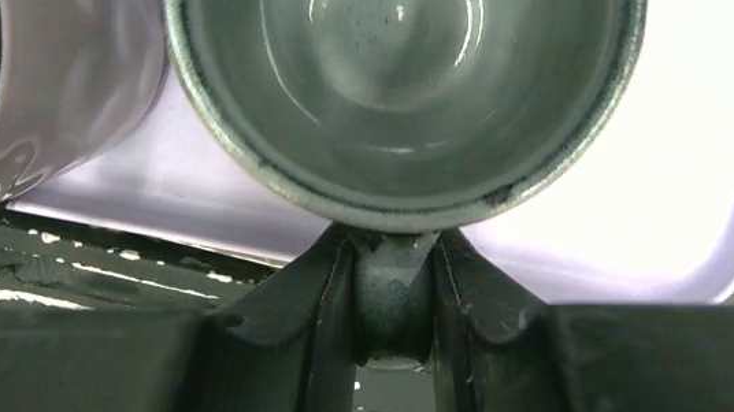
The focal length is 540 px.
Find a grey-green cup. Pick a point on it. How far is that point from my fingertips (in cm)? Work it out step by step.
Where the fingertips would meet: at (394, 222), depth ≈ 14.9 cm
Grey-green cup: at (407, 2), depth ≈ 12.4 cm
Ahead = object depth − fingertip depth = 12.4 − 14.9 = -2.5 cm
Right of the fingertips ≈ 0.3 cm
Down from the fingertips ≈ -5.4 cm
Distance = √(ahead² + right² + down²) = √((-2.5)² + 0.3² + (-5.4)²) = 6.0 cm
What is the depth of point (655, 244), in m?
0.191
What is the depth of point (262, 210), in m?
0.181
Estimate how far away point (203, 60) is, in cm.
9.1
